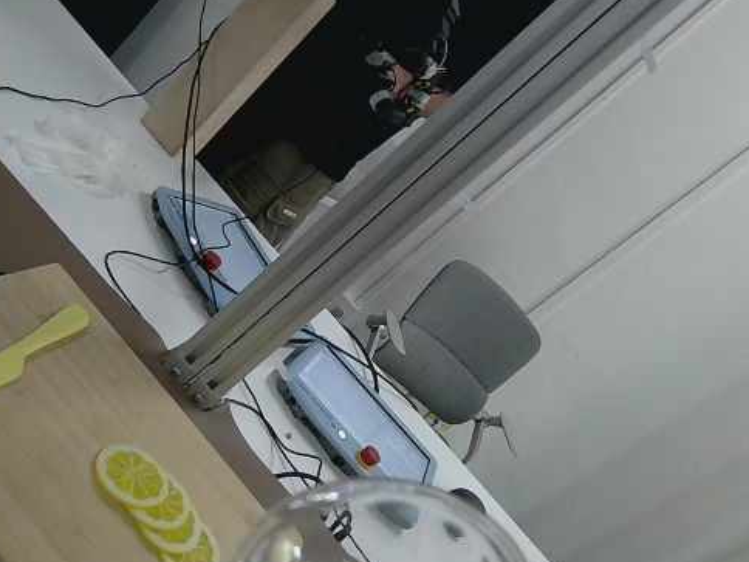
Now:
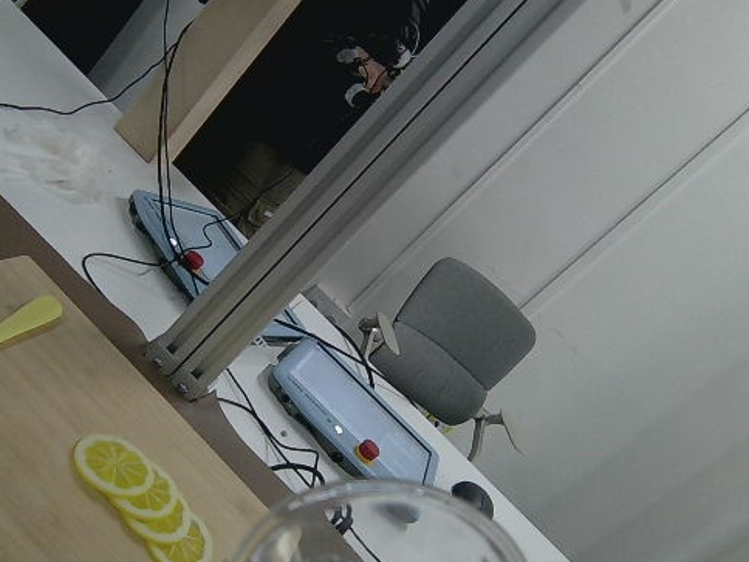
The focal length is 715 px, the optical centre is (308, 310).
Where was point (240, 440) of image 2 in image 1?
[250, 450]
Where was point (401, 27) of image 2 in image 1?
[431, 41]
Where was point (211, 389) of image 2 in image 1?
[224, 398]
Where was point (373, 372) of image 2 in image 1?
[378, 375]
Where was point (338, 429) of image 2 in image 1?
[341, 434]
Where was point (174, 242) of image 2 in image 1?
[193, 241]
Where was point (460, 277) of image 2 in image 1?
[470, 281]
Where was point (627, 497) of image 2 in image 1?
[619, 506]
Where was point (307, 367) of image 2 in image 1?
[314, 370]
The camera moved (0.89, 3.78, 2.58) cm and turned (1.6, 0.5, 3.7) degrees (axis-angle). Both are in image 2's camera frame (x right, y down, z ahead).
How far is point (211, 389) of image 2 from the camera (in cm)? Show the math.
Same point in image 1: (224, 398)
Lens distortion: small
With the camera's turn undone = (224, 398) rotated by (-1.6, -0.5, -3.7) degrees = (224, 424)
Disparity in y = 424 - 389 = 35 px
Pixels from centre = 424 - 310 = 114 px
Depth = (focal length · move down - pixels from centre · move ahead) / disparity = (715 · 3.78 - 114 · 2.58) / 35 = (2702.7 - 294.12) / 35 = 2408.58 / 35 = 68.8 cm
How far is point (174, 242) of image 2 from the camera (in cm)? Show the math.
Same point in image 1: (193, 241)
Lens distortion: small
With the camera's turn undone = (193, 241) rotated by (-1.6, -0.5, -3.7) degrees = (183, 269)
Disparity in y = 269 - 242 = 27 px
Pixels from centre = 269 - 310 = -41 px
Depth = (focal length · move down - pixels from centre · move ahead) / disparity = (715 · 3.78 - (-41) · 2.58) / 27 = (2702.7 - (-105.78)) / 27 = 2808.48 / 27 = 104.0 cm
